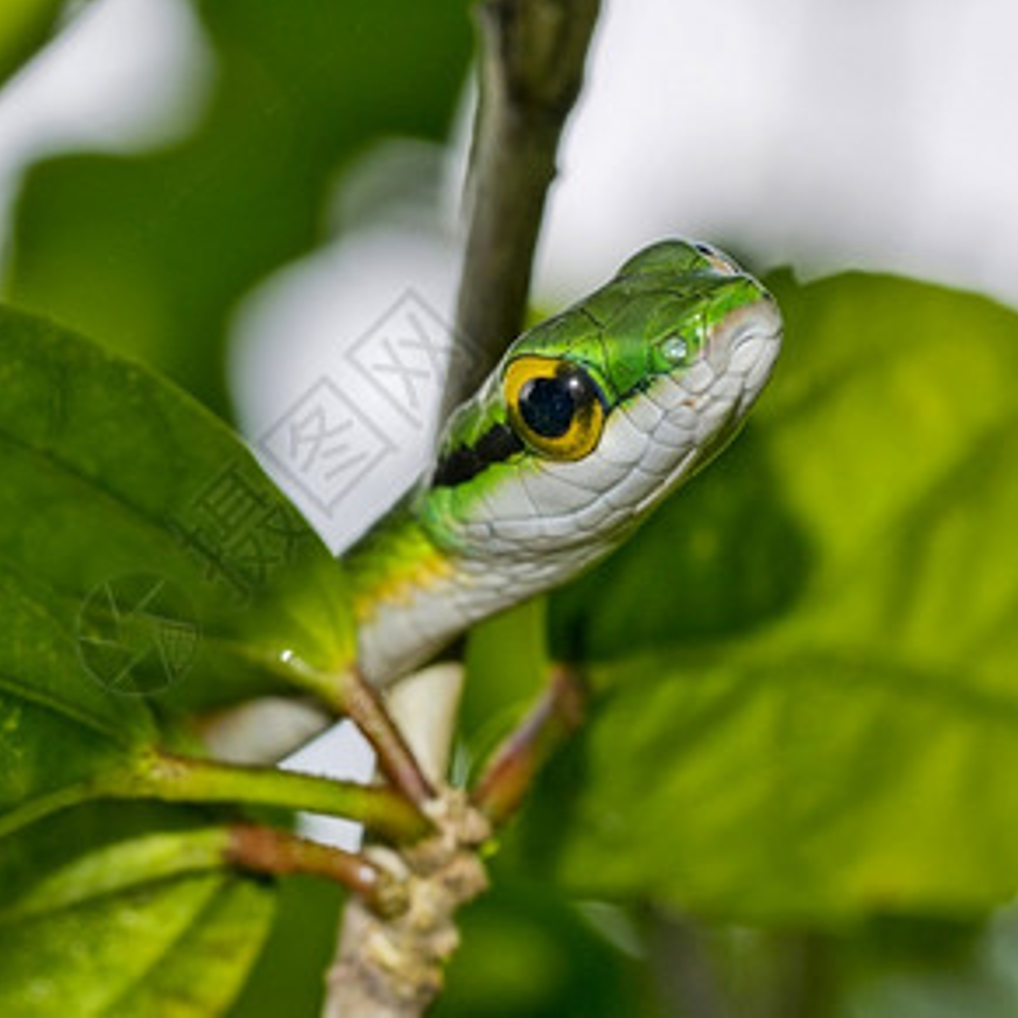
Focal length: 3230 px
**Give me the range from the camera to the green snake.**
185mm

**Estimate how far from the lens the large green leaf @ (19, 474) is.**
175mm

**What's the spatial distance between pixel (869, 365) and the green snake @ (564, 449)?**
27mm

